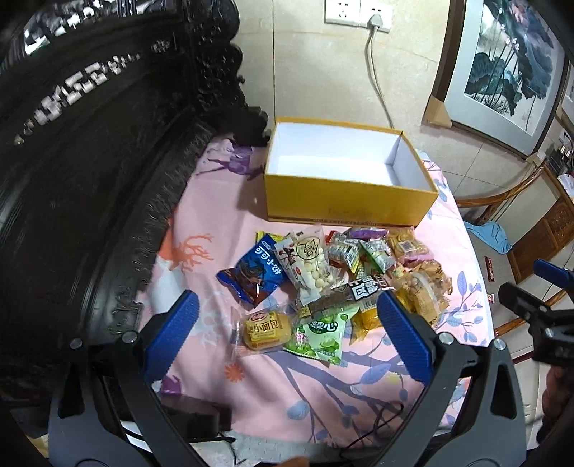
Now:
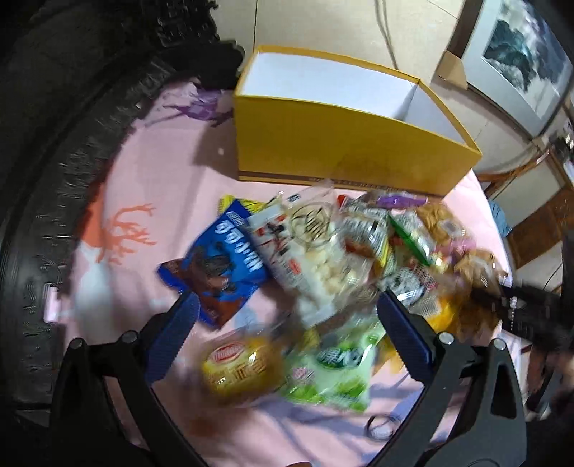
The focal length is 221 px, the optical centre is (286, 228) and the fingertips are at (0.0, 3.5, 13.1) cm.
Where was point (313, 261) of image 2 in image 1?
[308, 268]
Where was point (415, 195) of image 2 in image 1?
[382, 228]
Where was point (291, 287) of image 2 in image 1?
[296, 282]
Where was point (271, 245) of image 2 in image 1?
[286, 259]
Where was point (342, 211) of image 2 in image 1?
[331, 241]
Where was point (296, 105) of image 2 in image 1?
[303, 180]
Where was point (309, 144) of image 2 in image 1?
[311, 200]
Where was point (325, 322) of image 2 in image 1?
[314, 303]
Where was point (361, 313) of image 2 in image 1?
[337, 301]
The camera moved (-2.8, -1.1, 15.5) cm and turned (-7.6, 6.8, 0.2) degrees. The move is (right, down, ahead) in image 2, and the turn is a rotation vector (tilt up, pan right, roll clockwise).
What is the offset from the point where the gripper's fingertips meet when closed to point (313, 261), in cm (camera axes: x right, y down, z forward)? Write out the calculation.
Same point in image 1: (308, 268)
Lens distortion: small
Corrected for the turn = (308, 268) rotated by (7.6, -6.8, -0.2) degrees = (282, 238)
Parallax in x = 282 - 313 = -31 px
Pixels from centre = 282 - 286 = -4 px
Depth = (focal length × move right - pixels from centre × move ahead) / parallax = (221 × (-2.8) - (-4) × 15.5) / (-31) = (-618.8 - (-62)) / (-31) = -556.8 / (-31) = 18.0 cm
Right of the camera = (x - centre x) × depth / focal length = (313 - 286) × 18.0 / 221 = 2.2 cm
Down from the camera = (y - centre y) × depth / focal length = (261 - 228) × 18.0 / 221 = 2.7 cm
From the fingertips = (right, down, depth) - fingertips = (2.2, 2.7, 18.0) - (0.0, 3.5, 13.1) = (2.2, -0.8, 4.9) cm
If I closed now, would that point be between the fingertips? no
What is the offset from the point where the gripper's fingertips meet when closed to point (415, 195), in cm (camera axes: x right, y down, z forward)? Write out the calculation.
Same point in image 1: (382, 228)
Lens distortion: too large to triangulate
Depth by eye ≈ 29.1 cm
Right of the camera ≈ 19.6 cm
Down from the camera ≈ -5.1 cm
From the fingertips = (right, down, depth) - fingertips = (19.6, -5.1, 29.1) - (0.0, 3.5, 13.1) = (19.6, -8.6, 16.0) cm
If I closed now, would that point be between the fingertips? no
